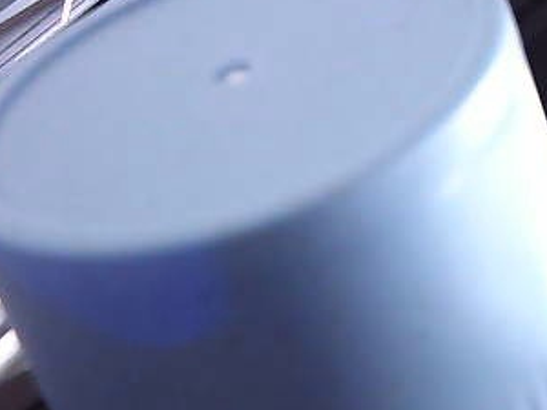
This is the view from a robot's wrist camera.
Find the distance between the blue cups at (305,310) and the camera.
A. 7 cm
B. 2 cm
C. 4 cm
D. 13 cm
A
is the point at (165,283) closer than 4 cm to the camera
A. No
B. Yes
A
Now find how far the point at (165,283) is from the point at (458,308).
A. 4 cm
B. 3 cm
B
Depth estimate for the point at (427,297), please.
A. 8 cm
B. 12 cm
A
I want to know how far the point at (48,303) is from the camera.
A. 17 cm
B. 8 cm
B
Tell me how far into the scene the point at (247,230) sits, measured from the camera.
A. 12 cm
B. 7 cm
B
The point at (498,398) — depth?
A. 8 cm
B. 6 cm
A
